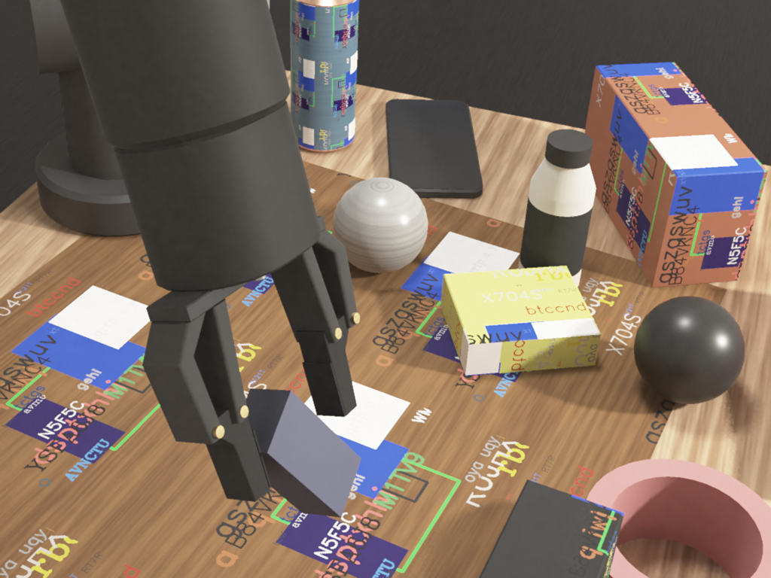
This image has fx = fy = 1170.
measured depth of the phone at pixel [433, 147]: 96 centimeters
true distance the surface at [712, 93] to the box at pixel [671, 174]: 175 centimeters
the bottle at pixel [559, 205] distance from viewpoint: 77 centimeters
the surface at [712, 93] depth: 243 centimeters
